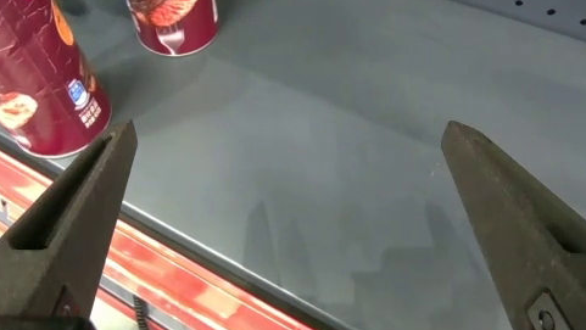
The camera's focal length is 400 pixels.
### Does the camera see the spot at pixel [327, 292] at a greater distance than the spot at pixel [324, 168]?
No

### Check: the spot at pixel [215, 74] nearer than 22 cm to camera?
No

### Give the 3D distance separating the spot at pixel [324, 168] and the spot at pixel [274, 207]. (in cm)
~4.1 cm

### what depth is the spot at pixel [274, 207] at
(in cm)
~23.5 cm

### What's the camera depth reading for the spot at pixel [439, 32] in cm?
~32.5 cm

